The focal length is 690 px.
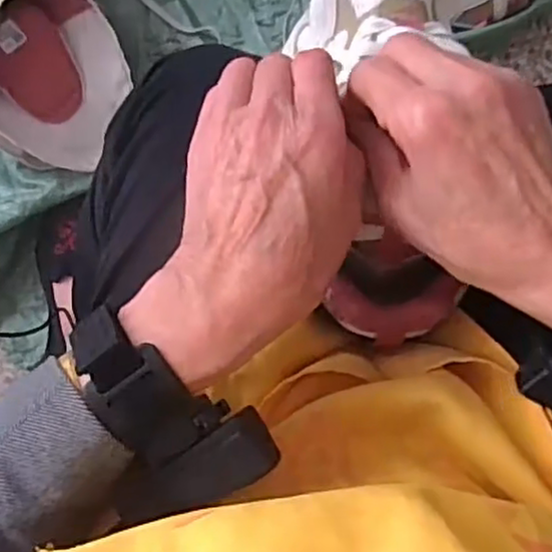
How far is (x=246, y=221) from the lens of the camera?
0.928 feet

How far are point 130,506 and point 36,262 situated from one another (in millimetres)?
466

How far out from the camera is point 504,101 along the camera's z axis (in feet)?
0.928

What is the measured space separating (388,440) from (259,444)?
72 millimetres

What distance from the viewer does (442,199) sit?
295 millimetres

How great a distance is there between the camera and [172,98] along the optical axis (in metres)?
0.357

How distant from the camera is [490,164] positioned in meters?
0.285

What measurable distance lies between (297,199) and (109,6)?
494 millimetres

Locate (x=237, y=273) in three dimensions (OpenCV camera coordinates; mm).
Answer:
(-16, -2, 279)

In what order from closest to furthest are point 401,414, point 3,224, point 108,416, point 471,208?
point 108,416, point 471,208, point 401,414, point 3,224

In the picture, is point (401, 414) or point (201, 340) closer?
point (201, 340)

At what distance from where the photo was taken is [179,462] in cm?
28.7

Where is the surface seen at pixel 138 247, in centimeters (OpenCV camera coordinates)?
(-7.3, -1.5, 35.7)

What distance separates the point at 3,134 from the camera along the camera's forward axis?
2.087ft

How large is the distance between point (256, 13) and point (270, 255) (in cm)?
49.9

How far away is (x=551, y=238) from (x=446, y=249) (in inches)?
1.59

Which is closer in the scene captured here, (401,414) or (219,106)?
(219,106)

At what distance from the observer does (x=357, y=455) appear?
33.6 centimetres

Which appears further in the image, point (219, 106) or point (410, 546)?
point (219, 106)

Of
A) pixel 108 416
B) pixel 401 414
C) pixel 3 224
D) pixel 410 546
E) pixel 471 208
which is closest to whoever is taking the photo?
pixel 410 546

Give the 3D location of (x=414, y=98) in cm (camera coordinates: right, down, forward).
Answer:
(5.5, -7.3, 28.3)

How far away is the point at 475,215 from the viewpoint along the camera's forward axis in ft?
0.957

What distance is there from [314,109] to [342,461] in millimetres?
162
